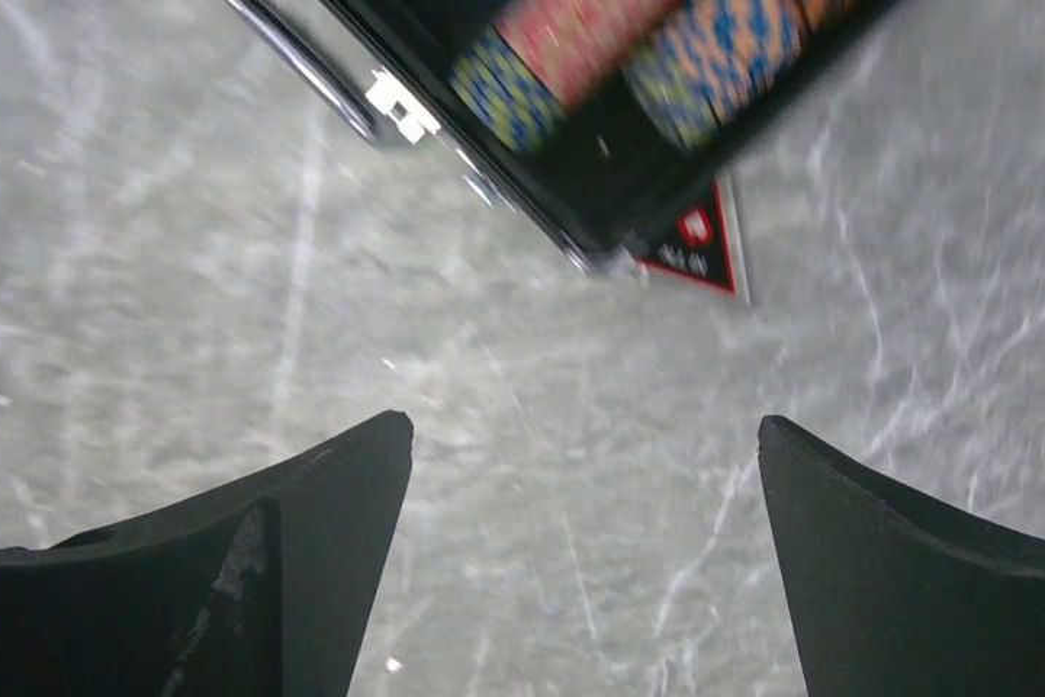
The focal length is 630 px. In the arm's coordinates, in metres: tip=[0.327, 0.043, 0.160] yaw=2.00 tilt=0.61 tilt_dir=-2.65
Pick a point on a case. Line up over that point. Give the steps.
Case: at (608, 185)
Spot straight below the gripper: (610, 302)
Gap right in the picture ≈ 0.000 m
Gap up in the picture ≈ 0.053 m
Picture right, in the arm's axes = (cos(yaw), sin(yaw)) = (cos(2.00), sin(2.00)) = (-0.416, 0.909)
Picture up, in the arm's axes = (-sin(yaw), cos(yaw)) = (-0.909, -0.416)
Move = gap right × picture right + gap up × picture up = 0.000 × (-0.416, 0.909) + 0.053 × (-0.909, -0.416) = (-0.048, -0.022) m
Target = tip + move = (0.327, 0.043) + (-0.048, -0.022) = (0.279, 0.021) m
Length of the move = √((-0.048)² + (-0.022)²) = 0.053 m
Lined up already (within 0.02 m)? 0.053 ≥ 0.02, so no
